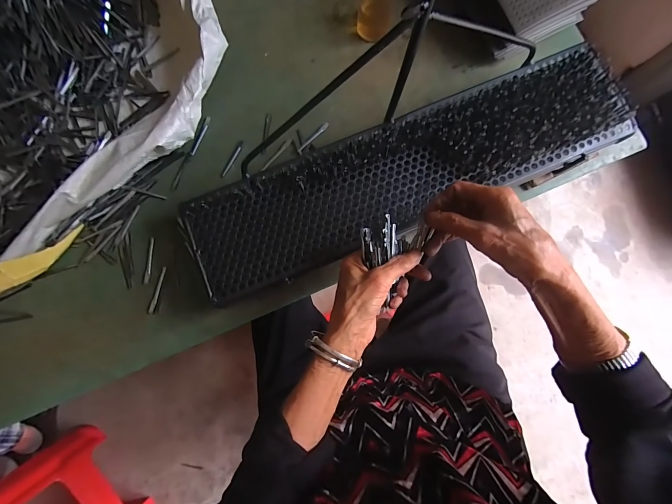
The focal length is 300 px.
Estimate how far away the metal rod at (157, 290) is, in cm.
44.5
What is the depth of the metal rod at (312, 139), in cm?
47.2
